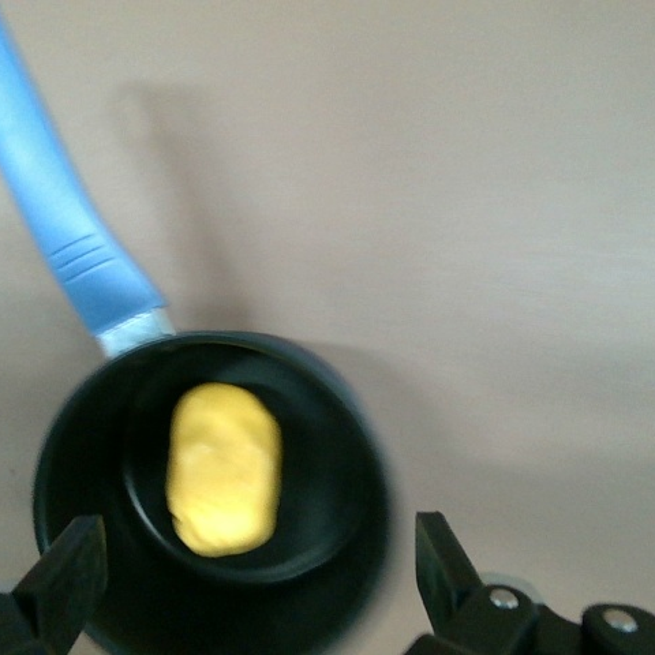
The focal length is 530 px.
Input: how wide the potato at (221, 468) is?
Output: 0.061 m
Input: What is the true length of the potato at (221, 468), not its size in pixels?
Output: 0.092 m
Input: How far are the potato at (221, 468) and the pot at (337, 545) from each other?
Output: 0.085 m
